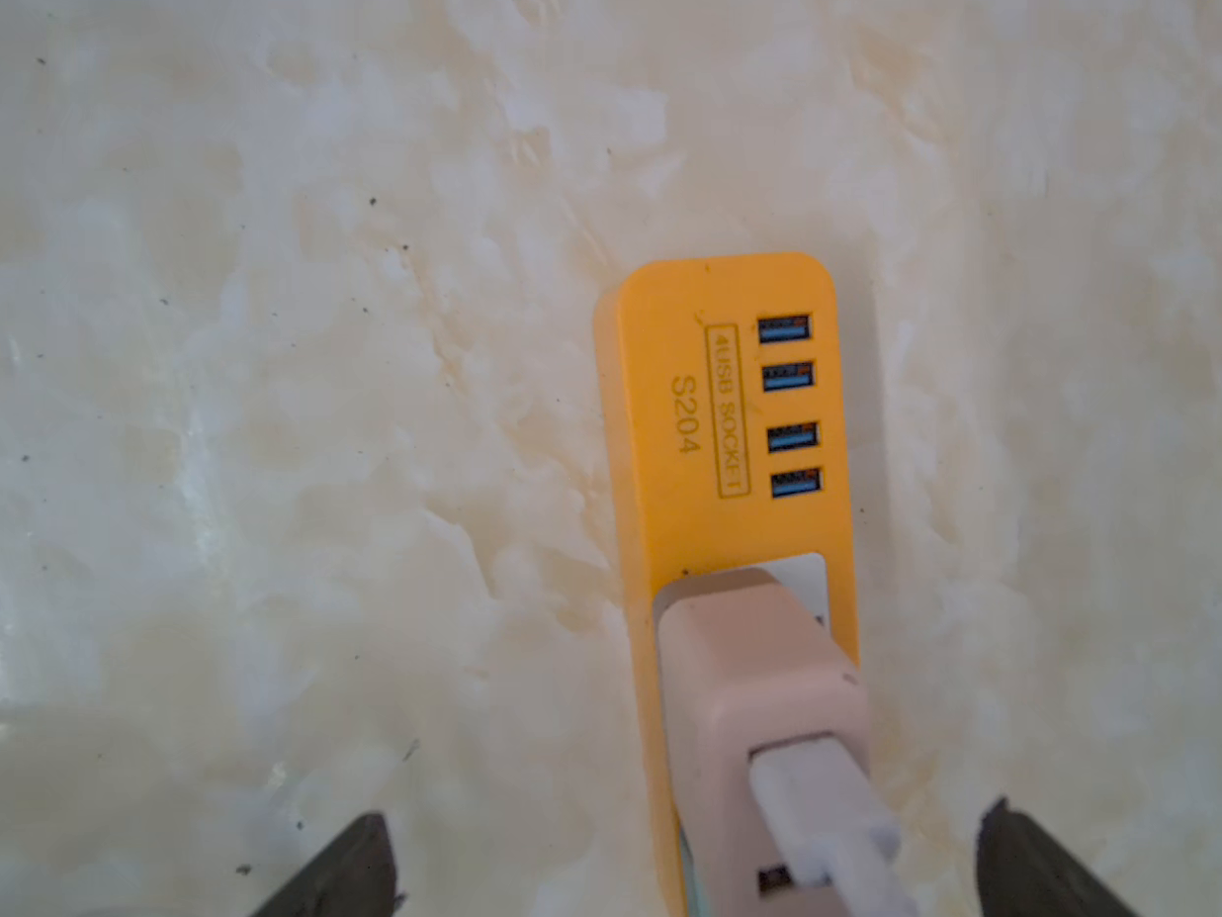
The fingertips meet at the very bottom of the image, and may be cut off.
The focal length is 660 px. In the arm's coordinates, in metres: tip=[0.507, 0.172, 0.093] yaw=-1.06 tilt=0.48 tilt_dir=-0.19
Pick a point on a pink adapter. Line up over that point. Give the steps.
Pink adapter: at (764, 693)
Spot straight below the gripper: (595, 667)
Offset right in the image ≈ 0.013 m
Offset up in the image ≈ 0.020 m, after correcting for the viewing angle (in raw pixels, the point is below the landing spot)
Image right, in the arm's axes = (cos(yaw), sin(yaw)) = (cos(-1.06), sin(-1.06)) = (0.489, -0.872)
Image up, in the arm's axes = (-sin(yaw), cos(yaw)) = (0.872, 0.489)
Move = offset right × image right + offset up × image up = 0.013 × (0.489, -0.872) + 0.020 × (0.872, 0.489) = (0.024, -0.002) m
Target = tip + move = (0.507, 0.172) + (0.024, -0.002) = (0.531, 0.170) m
Length of the move = √(0.024² + (-0.002)²) = 0.024 m
Lined up before moving (within 0.02 m)? 0.024 ≥ 0.02, so no
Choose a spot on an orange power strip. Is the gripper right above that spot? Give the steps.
Orange power strip: at (716, 408)
Spot straight below the gripper: (595, 667)
Offset right in the image ≈ 0.020 m
Offset up in the image ≈ 0.061 m
Image right, in the arm's axes = (cos(yaw), sin(yaw)) = (cos(-1.06), sin(-1.06)) = (0.489, -0.872)
Image up, in the arm's axes = (-sin(yaw), cos(yaw)) = (0.872, 0.489)
Move = offset right × image right + offset up × image up = 0.020 × (0.489, -0.872) + 0.061 × (0.872, 0.489) = (0.063, 0.012) m
Target = tip + move = (0.507, 0.172) + (0.063, 0.012) = (0.570, 0.184) m
Length of the move = √(0.063² + 0.012²) = 0.064 m
Lined up (within 0.02 m)? 0.064 ≥ 0.02, so no
